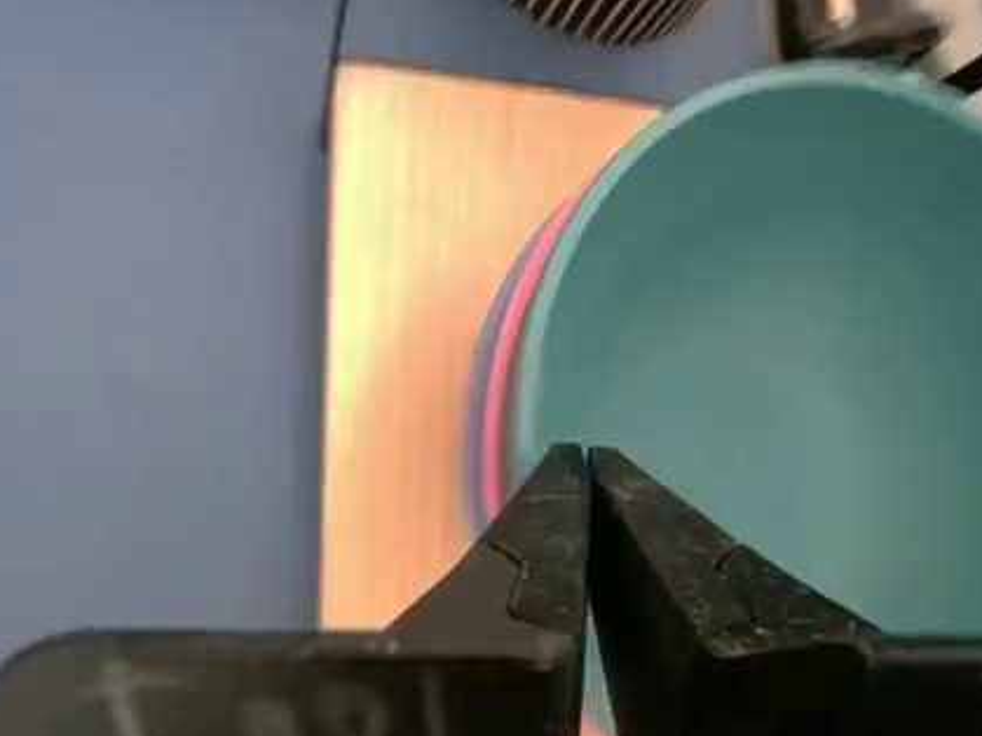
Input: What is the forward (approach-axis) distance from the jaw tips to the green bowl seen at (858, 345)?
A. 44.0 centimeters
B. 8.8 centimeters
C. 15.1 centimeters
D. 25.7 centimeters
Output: B
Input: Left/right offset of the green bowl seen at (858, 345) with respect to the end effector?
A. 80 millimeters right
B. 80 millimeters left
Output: A
